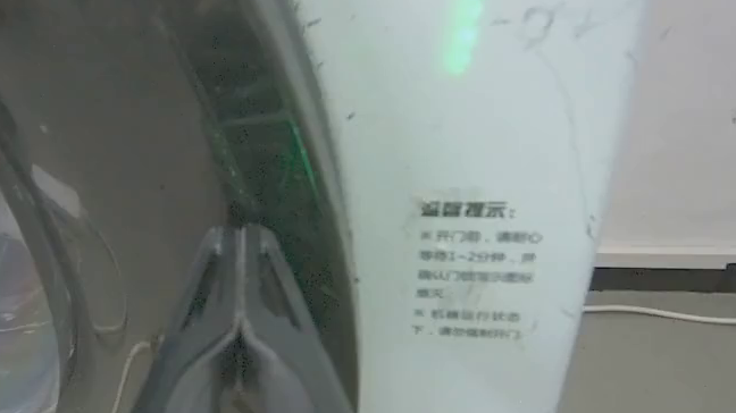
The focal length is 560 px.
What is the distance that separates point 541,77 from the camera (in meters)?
0.126

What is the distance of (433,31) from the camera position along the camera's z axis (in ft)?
0.393

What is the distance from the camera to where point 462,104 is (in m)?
0.128

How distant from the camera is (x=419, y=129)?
130mm

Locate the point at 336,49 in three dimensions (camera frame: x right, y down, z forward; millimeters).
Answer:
(-7, -33, 119)

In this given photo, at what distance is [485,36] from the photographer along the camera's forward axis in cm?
12.1

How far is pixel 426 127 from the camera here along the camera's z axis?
12.9 cm

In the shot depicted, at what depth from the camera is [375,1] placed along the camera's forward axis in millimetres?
116

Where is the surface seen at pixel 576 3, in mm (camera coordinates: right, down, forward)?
(39, -39, 119)

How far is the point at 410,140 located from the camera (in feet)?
0.427

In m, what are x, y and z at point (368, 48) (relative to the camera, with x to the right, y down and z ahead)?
(0.000, -0.033, 0.120)

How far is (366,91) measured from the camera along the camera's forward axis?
124 mm
